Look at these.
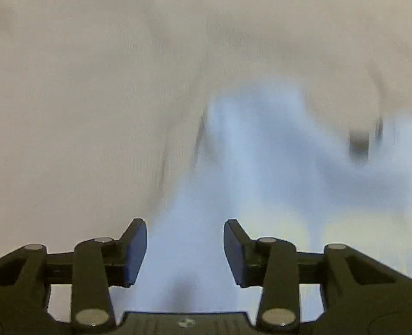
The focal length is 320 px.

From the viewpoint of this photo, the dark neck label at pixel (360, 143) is 36.2 cm away.
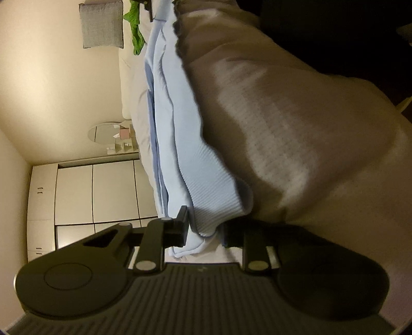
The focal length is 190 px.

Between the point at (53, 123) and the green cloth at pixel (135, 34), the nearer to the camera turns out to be the green cloth at pixel (135, 34).
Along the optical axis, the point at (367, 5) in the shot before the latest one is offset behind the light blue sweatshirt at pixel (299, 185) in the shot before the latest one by 15.9 cm.
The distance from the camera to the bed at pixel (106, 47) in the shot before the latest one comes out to 35.6 cm.
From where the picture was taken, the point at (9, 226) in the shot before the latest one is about 26.1 cm away.
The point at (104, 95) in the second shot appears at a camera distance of 167.9 cm.
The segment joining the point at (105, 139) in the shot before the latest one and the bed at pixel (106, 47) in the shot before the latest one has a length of 12.5 cm.
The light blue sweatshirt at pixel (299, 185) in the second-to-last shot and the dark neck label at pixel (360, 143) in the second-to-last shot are 11.0 cm apart.
